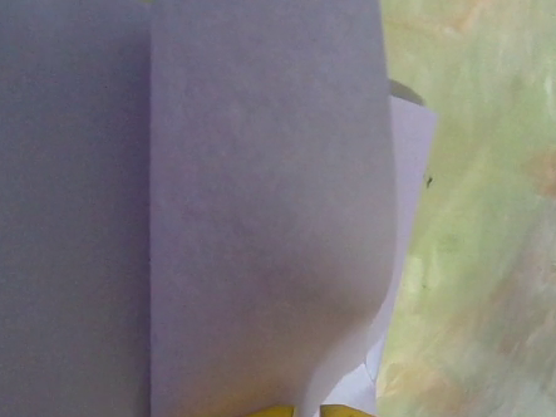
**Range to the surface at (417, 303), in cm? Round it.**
about 12 cm

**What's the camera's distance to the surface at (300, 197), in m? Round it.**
about 0.08 m

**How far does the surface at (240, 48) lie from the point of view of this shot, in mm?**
about 65 mm

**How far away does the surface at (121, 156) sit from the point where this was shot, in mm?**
about 61 mm

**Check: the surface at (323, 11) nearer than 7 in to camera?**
yes

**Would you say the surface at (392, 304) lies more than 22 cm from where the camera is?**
no

